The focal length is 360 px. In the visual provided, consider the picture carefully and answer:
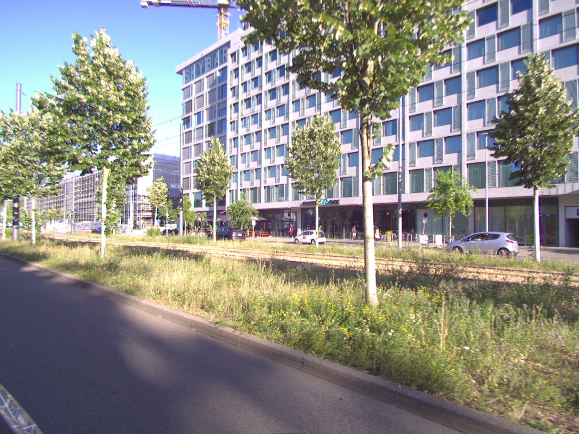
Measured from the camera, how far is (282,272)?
936 cm

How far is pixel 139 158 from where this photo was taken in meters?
12.5

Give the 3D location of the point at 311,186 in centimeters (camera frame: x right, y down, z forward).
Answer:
(121, -165, 1970)

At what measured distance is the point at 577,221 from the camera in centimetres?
3617

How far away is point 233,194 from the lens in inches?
1898

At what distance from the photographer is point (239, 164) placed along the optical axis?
58.4m

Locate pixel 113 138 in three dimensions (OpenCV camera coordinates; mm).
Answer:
(-5601, -2442, 11451)

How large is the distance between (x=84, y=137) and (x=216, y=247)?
10.9 metres

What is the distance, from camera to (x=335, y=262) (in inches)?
524

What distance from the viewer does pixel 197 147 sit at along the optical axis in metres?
71.2

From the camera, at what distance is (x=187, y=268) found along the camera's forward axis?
898cm

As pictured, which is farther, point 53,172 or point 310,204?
point 310,204

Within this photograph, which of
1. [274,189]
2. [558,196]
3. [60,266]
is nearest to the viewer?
[60,266]

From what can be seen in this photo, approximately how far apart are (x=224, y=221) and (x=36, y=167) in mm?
36189

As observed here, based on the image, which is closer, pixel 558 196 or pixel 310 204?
pixel 558 196

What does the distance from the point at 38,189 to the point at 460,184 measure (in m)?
33.3

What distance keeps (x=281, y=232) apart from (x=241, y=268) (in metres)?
45.0

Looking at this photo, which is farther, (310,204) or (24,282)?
(310,204)

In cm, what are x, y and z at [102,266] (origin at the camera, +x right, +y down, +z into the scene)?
(-553, 142, 1065)

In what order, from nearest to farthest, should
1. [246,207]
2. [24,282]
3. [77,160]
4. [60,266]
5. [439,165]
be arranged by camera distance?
[24,282] → [60,266] → [77,160] → [439,165] → [246,207]

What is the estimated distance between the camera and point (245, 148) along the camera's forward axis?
2253 inches

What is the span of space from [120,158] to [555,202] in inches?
1351

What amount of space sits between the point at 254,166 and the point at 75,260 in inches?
1765
